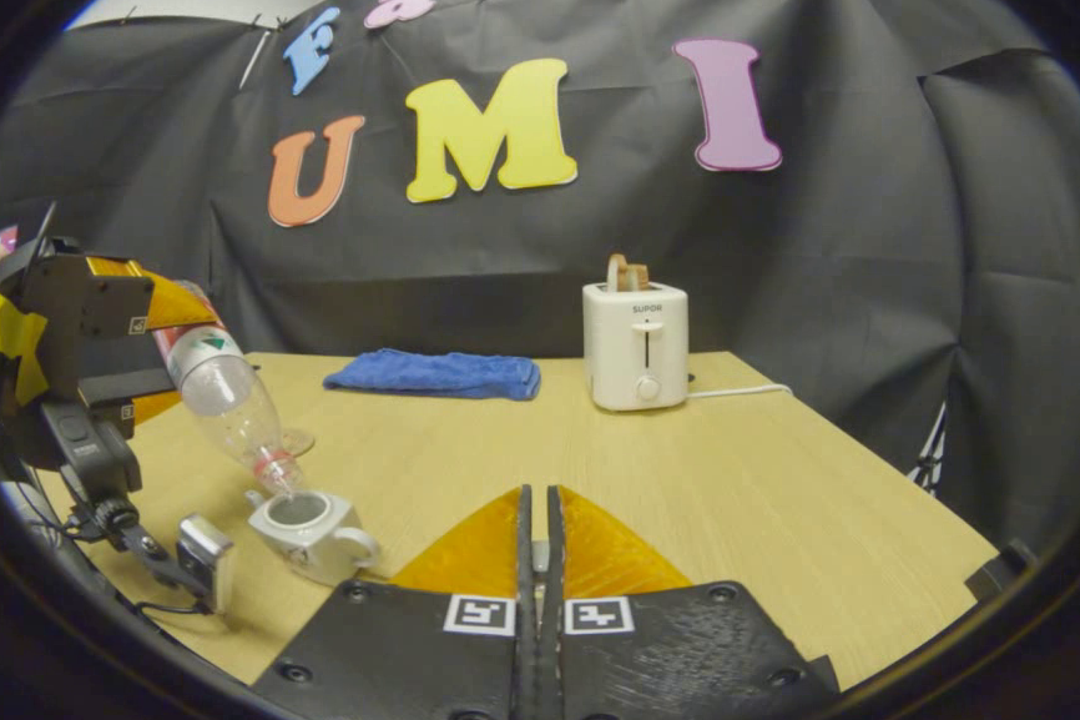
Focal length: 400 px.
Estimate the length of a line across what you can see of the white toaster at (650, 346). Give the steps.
True size ≈ 12.9 cm
Endpoints: (584, 346), (687, 346)
Apparent size = 687 - 584 = 103 px
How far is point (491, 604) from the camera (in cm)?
6.4
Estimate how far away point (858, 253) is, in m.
0.514
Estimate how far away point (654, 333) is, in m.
0.451
